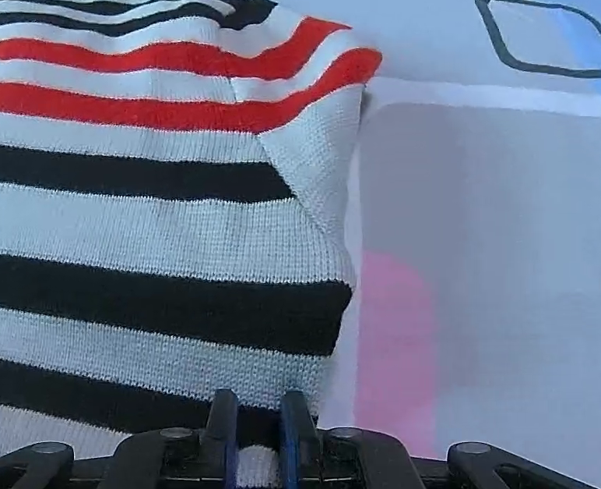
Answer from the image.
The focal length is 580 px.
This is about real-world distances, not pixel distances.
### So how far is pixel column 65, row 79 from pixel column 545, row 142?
238 millimeters

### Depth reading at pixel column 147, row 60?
240 millimeters

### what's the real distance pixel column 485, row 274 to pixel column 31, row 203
175 millimeters

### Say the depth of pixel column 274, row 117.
224 millimeters

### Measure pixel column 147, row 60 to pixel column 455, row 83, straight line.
175 millimeters

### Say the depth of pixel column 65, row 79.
227 millimeters

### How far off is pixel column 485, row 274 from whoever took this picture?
223 millimeters

